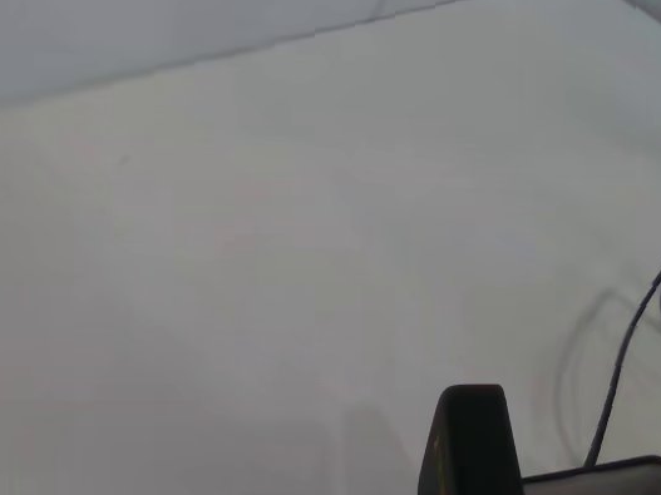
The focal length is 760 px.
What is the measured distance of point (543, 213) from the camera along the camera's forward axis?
466 mm

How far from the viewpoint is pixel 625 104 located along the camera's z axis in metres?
0.62

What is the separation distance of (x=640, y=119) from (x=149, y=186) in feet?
1.37

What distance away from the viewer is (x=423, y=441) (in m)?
0.31

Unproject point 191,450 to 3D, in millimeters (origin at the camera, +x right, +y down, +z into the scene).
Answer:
(-50, 73, 270)

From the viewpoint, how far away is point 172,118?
1.318ft

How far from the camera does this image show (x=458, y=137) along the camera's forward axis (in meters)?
0.49

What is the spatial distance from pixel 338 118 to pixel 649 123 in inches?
11.37

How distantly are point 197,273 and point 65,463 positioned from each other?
10.5 centimetres

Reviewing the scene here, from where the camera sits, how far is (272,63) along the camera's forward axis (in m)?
0.48

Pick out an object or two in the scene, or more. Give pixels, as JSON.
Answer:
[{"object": "glasses", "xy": [625, 346]}]

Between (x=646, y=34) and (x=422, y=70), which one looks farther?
(x=646, y=34)

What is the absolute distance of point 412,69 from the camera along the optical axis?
53.6cm

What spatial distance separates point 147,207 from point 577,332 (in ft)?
0.73

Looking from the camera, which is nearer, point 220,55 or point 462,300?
point 462,300

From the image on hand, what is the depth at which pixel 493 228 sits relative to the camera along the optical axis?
436 mm

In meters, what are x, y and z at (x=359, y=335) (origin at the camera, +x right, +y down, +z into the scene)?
(0.013, 0.039, 0.340)
